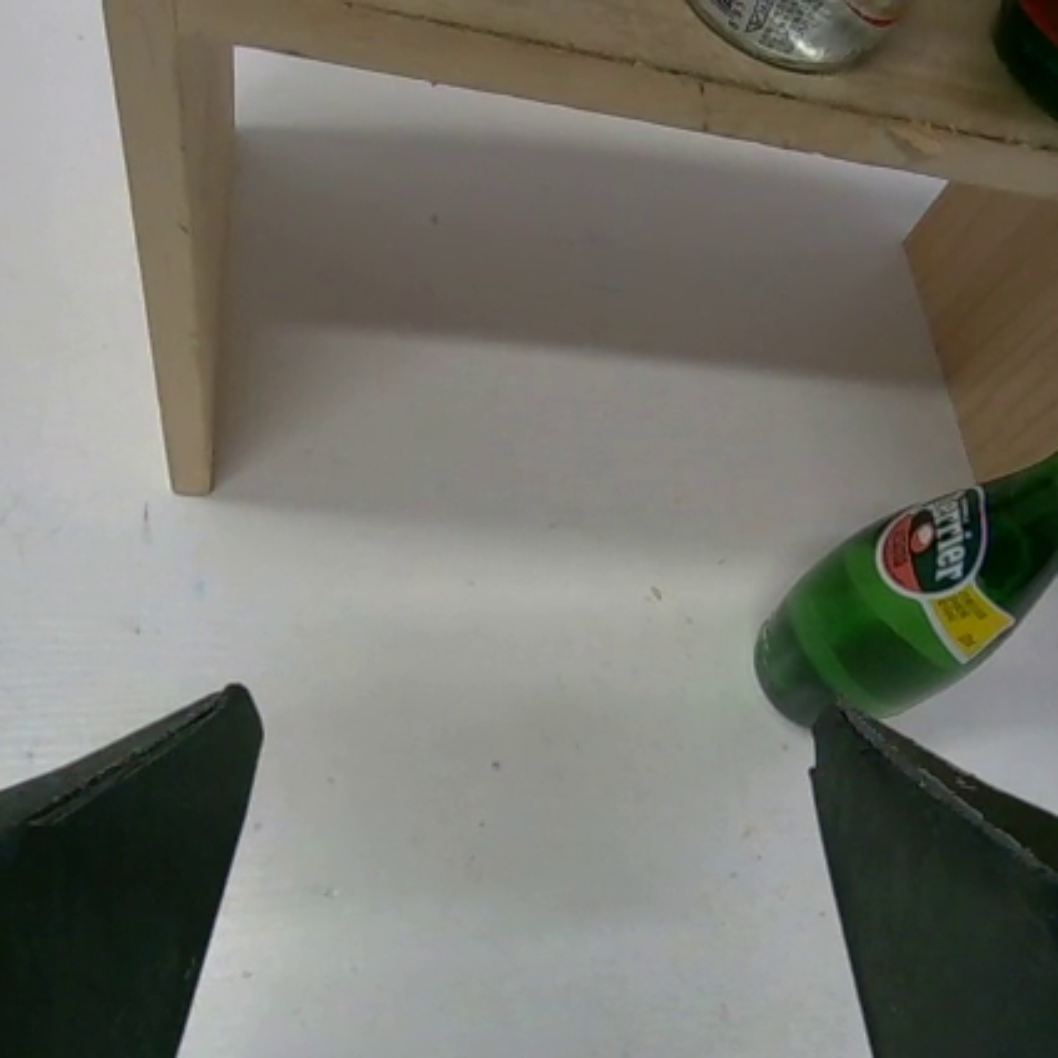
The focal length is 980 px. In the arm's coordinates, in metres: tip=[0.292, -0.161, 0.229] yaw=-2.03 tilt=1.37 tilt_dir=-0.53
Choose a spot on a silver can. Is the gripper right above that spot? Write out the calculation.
Silver can: at (799, 36)
Spot straight below the gripper: (361, 931)
Offset right in the image ≈ 0.056 m
Offset up in the image ≈ 0.174 m
Image right, in the arm's axes = (cos(yaw), sin(yaw)) = (cos(-2.03), sin(-2.03)) = (-0.443, -0.896)
Image up, in the arm's axes = (-sin(yaw), cos(yaw)) = (0.896, -0.443)
Move = offset right × image right + offset up × image up = 0.056 × (-0.443, -0.896) + 0.174 × (0.896, -0.443) = (0.131, -0.127) m
Goal = tip + move = (0.292, -0.161) + (0.131, -0.127) = (0.423, -0.288) m
Length of the move = √(0.131² + (-0.127)²) = 0.182 m
Lined up (within 0.02 m)? 0.182 ≥ 0.02, so no
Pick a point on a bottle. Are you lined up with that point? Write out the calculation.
Bottle: at (914, 600)
Spot straight below the gripper: (361, 931)
Offset right in the image ≈ 0.159 m
Offset up in the image ≈ 0.100 m
Image right, in the arm's axes = (cos(yaw), sin(yaw)) = (cos(-2.03), sin(-2.03)) = (-0.443, -0.896)
Image up, in the arm's axes = (-sin(yaw), cos(yaw)) = (0.896, -0.443)
Move = offset right × image right + offset up × image up = 0.159 × (-0.443, -0.896) + 0.100 × (0.896, -0.443) = (0.019, -0.187) m
Goal = tip + move = (0.292, -0.161) + (0.019, -0.187) = (0.311, -0.348) m
Length of the move = √(0.019² + (-0.187)²) = 0.188 m
Lined up (within 0.02 m)? 0.188 ≥ 0.02, so no
